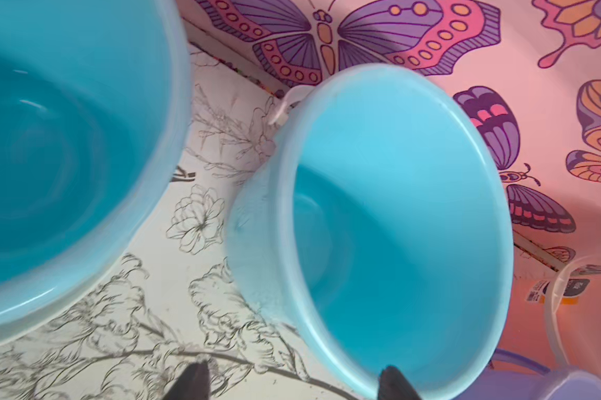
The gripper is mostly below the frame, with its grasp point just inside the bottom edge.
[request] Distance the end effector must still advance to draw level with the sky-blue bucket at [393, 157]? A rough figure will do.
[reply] 0.24 meters.
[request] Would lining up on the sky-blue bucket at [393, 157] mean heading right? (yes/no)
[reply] Yes.
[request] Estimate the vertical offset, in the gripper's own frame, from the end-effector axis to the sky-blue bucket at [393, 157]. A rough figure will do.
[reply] Down by 0.04 meters.
